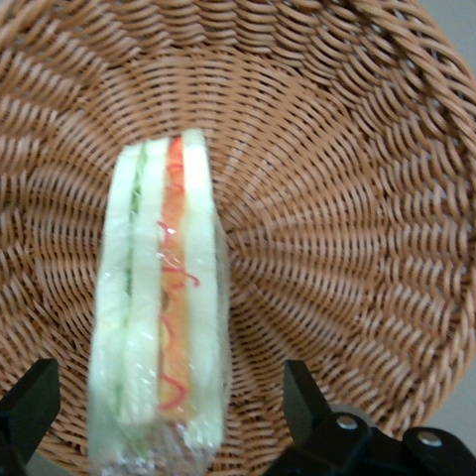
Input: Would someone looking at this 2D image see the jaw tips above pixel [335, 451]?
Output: Yes.
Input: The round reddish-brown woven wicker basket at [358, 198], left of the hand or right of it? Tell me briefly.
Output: From what I can see, right.
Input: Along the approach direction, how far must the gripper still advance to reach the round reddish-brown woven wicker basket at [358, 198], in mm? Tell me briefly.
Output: Approx. 66 mm.
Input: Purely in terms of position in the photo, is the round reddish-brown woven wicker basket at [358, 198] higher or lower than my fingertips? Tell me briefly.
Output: In the photo, the round reddish-brown woven wicker basket at [358, 198] appears higher than the fingertips.
